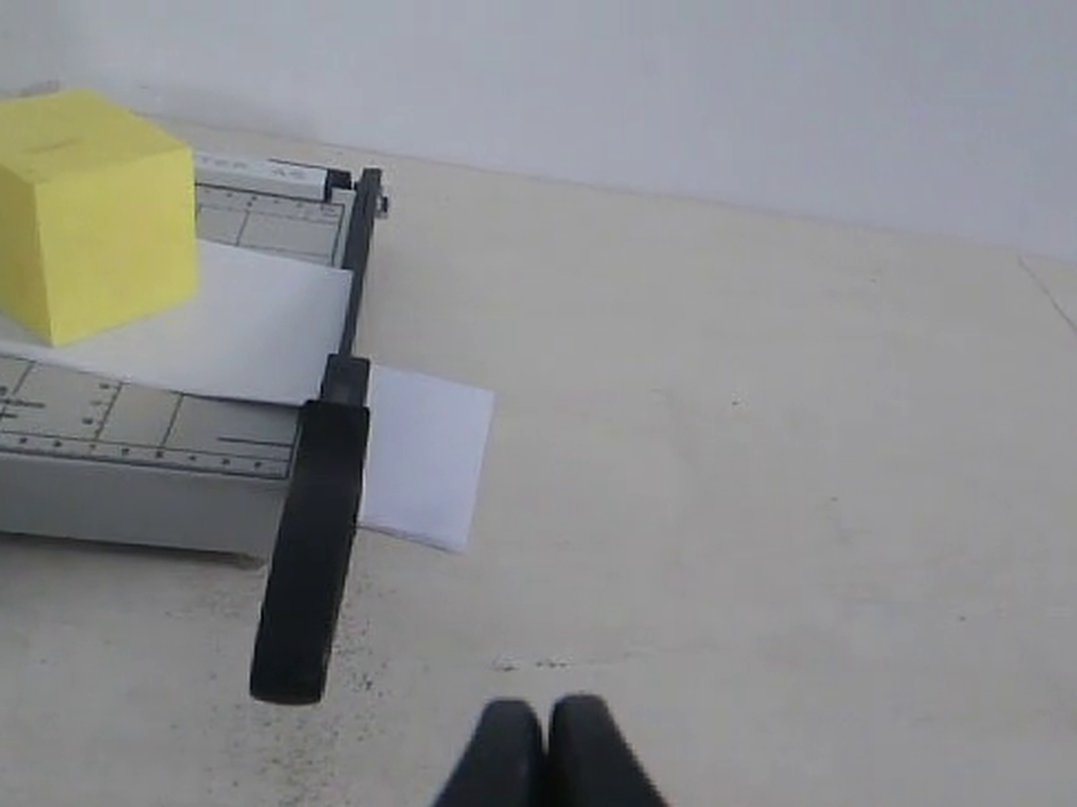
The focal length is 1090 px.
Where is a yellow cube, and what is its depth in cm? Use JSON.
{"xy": [65, 193], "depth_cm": 35.2}
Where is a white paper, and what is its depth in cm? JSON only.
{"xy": [430, 425], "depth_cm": 44.8}
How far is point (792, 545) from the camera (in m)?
0.428
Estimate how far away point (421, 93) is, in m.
0.633
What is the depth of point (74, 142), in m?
0.369
